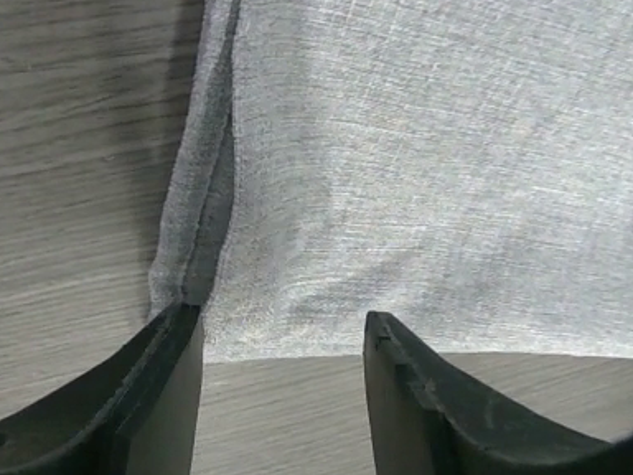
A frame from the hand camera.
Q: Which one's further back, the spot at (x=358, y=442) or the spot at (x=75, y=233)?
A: The spot at (x=358, y=442)
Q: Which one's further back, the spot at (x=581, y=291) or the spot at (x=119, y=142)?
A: The spot at (x=581, y=291)
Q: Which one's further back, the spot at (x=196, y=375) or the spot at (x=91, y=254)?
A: The spot at (x=91, y=254)
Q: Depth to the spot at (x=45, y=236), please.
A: Approx. 6.1 in
